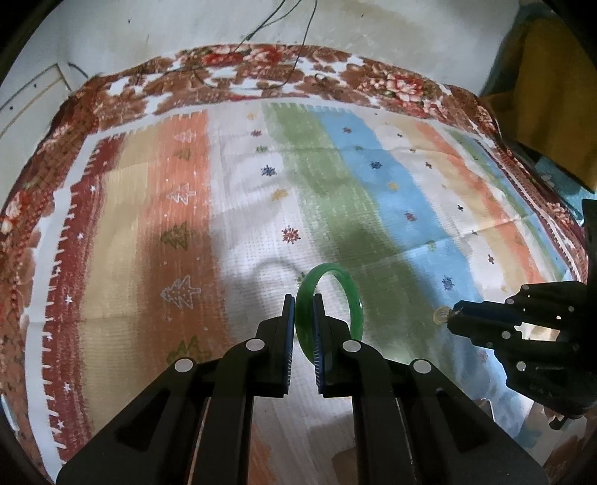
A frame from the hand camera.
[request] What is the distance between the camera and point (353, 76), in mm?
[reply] ~628 millimeters
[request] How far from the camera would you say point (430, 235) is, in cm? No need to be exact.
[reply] ~31 centimeters
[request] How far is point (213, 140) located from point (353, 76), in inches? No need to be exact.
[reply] ~24 inches
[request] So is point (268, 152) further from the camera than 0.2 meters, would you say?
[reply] Yes
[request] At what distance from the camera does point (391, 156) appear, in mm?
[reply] ~408 millimeters
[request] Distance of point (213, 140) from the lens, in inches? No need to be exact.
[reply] ~14 inches
